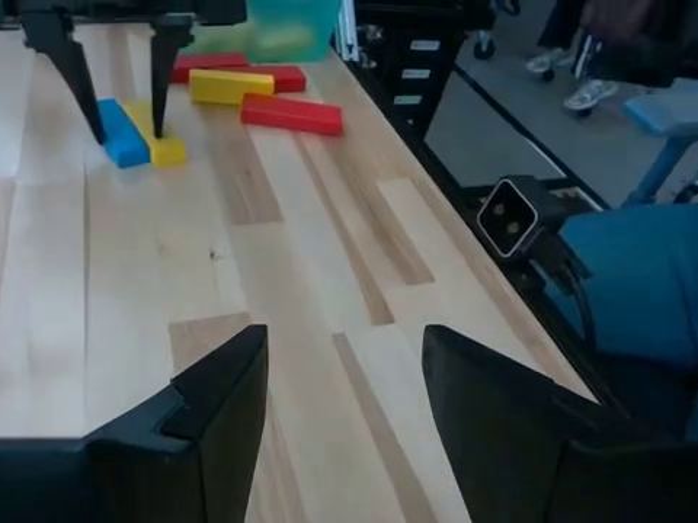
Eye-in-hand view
- the yellow block @ (215, 86) offset from fingertips: Left 92 mm, then up 63 mm, then forward 355 mm.
- the blue block @ (124, 146) lateral side vs the fingertips: Left.
- horizontal and vertical end effector correction for the red block @ (274, 111): Left 39 mm, then up 42 mm.
- up-down alignment to the blue block @ (124, 146), tool frame: Up 20 mm.
